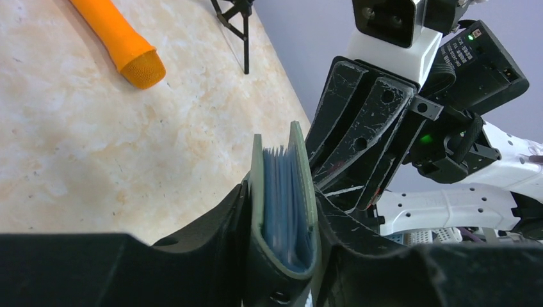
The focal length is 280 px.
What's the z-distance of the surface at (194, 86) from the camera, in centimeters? 42.1 cm
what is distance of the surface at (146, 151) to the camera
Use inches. 12.8 in
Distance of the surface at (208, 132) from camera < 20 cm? no
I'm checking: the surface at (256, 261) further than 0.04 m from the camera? yes
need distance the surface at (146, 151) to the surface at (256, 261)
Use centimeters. 27.9 cm
